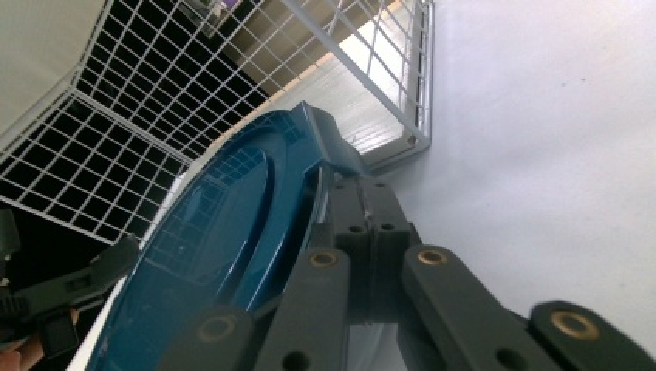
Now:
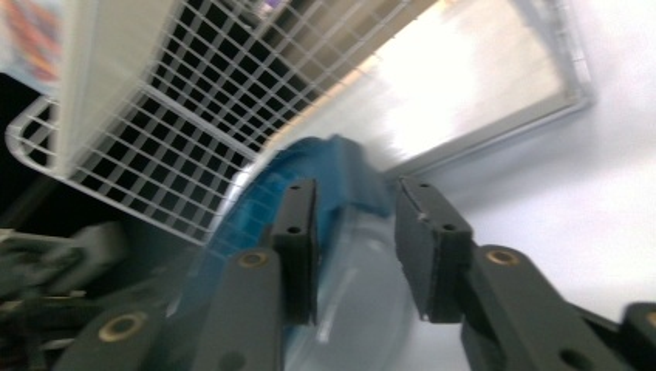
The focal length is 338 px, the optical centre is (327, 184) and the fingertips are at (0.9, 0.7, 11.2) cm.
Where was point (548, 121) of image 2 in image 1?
[398, 159]
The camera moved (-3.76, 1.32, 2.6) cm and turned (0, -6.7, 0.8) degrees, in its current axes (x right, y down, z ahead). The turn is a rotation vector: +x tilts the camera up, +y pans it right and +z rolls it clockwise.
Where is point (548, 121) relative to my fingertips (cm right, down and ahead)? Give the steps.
In image 1: (398, 159)
Lens distortion: small
Without the rotation = (398, 159) rotated by (0, 6.7, -0.8) degrees = (440, 157)
Shift in x = 440 - 548 = -108 px
Pixels from centre = 440 - 327 = 113 px
Depth = (focal length * move right - pixels from centre * move ahead) / shift = (338 * (-3.76) - 113 * 2.6) / (-108) = (-1270.88 - 293.8) / (-108) = -1564.68 / (-108) = 14.5 cm
Right of the camera = (x - centre x) * depth / focal length = (548 - 327) * 14.5 / 338 = 9.5 cm
Down from the camera = (y - centre y) * depth / focal length = (121 - 184) * 14.5 / 338 = -2.7 cm
From the fingertips = (right, down, depth) - fingertips = (9.5, -2.7, 14.5) - (0.9, 0.7, 11.2) = (8.6, -3.4, 3.3) cm
Between the fingers? no
